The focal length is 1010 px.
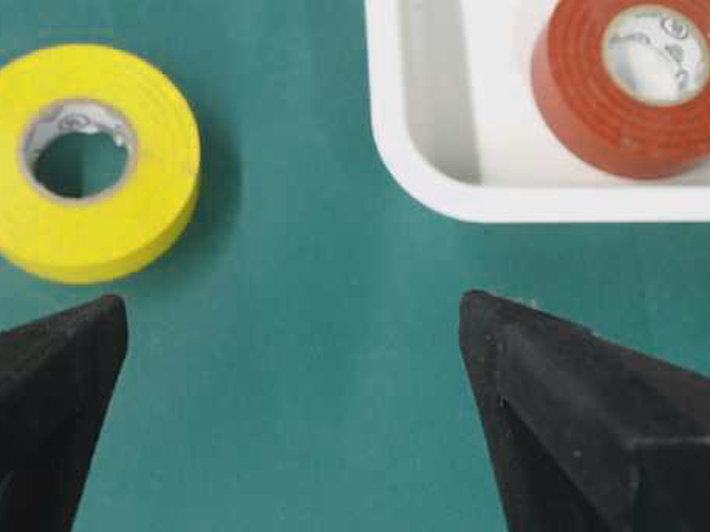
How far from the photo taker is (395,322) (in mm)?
315

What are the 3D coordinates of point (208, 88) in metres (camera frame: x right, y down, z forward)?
(-0.049, -0.059, 0.332)

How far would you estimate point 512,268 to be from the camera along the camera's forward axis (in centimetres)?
32.6

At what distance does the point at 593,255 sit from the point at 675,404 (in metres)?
0.24

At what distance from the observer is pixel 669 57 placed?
34.5 cm

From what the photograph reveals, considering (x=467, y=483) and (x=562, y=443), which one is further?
(x=467, y=483)

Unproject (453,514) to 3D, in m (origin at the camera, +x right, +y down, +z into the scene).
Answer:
(0.029, 0.074, 0.299)

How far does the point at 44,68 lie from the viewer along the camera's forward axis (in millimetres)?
307

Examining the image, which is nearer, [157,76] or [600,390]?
[600,390]

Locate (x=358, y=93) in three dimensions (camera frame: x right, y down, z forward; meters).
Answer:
(0.001, -0.058, 0.338)

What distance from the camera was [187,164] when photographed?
0.30 metres

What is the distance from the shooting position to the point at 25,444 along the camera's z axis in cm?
11.3

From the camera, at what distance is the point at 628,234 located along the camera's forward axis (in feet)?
1.10

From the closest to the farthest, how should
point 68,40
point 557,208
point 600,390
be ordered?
point 600,390 → point 557,208 → point 68,40

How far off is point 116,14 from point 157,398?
13.2cm

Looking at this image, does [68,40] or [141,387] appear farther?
[68,40]

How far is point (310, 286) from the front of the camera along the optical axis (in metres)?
0.32

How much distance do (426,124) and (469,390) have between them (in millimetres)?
88

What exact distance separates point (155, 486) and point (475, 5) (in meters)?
0.19

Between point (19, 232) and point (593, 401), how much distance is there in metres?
0.23

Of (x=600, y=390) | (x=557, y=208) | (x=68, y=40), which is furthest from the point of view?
(x=68, y=40)

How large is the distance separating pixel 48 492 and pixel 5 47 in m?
0.24

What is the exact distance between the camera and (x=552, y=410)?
0.365ft
